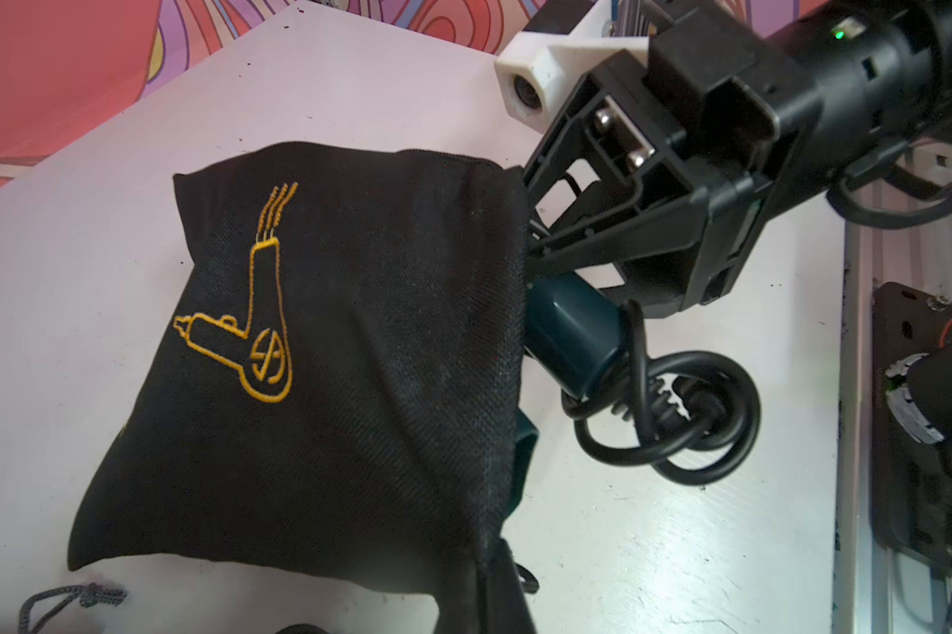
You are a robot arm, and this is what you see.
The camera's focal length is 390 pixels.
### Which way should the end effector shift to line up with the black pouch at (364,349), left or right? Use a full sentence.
The black pouch at (364,349) lies to the gripper's left.

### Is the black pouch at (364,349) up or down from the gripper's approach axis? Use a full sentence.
In the gripper's frame, the vertical direction toward the black pouch at (364,349) is up.

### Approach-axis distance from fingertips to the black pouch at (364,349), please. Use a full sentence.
Measured along the approach axis, the fingertips are short of the black pouch at (364,349) by 4.5 cm.

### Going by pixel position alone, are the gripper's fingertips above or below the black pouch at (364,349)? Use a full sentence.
In the shot, the gripper's fingertips are below the black pouch at (364,349).

